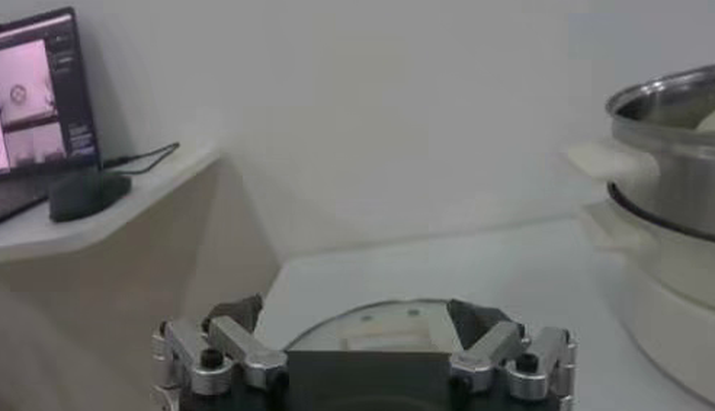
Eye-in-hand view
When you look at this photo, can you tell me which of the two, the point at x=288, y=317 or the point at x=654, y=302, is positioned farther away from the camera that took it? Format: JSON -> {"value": "point at x=288, y=317"}
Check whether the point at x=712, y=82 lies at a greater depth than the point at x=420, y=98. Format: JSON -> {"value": false}
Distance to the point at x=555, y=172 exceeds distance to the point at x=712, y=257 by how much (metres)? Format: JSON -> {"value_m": 0.379}
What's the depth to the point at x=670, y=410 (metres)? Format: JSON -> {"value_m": 0.386}
